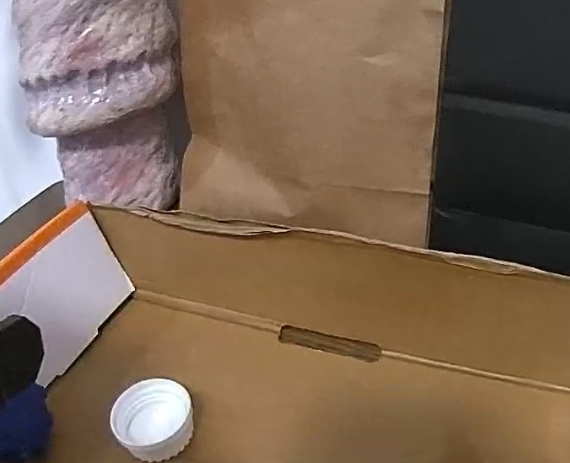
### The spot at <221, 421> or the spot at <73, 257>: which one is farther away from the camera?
spot at <73, 257>

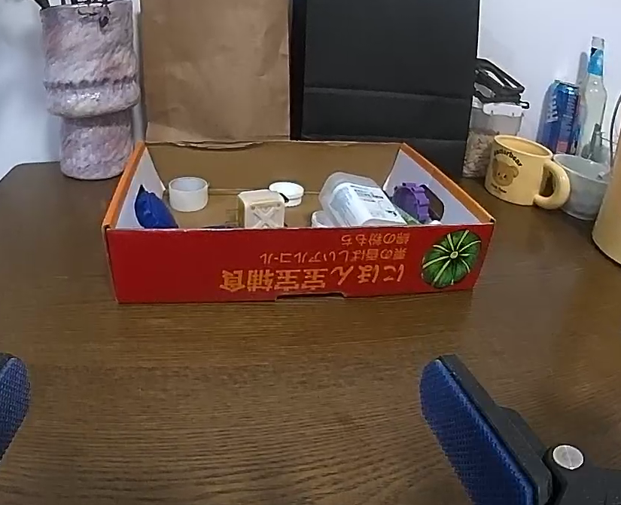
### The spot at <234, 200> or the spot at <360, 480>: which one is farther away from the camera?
spot at <234, 200>

